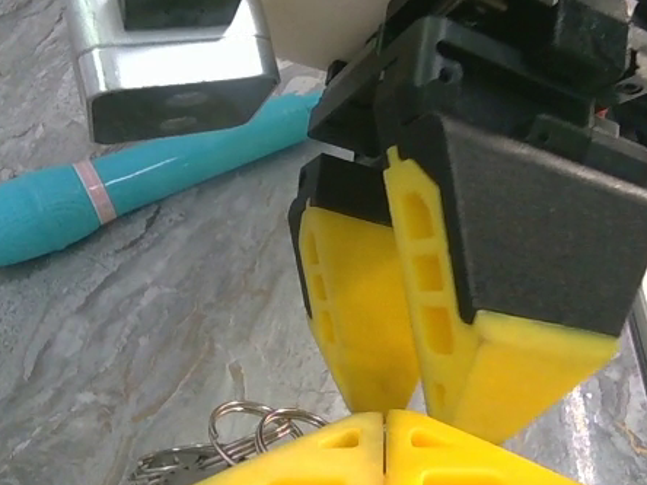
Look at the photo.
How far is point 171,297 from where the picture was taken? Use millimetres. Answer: Approx. 315 millimetres.
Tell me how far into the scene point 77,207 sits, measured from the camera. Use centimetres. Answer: Approx. 31.8 centimetres.
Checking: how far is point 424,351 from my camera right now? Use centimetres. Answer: Approx. 11.7 centimetres.
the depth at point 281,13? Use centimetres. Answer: Approx. 13.5 centimetres.
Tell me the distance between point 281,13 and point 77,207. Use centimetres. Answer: Approx. 22.3 centimetres.
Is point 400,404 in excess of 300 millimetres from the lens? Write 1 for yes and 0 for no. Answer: 0
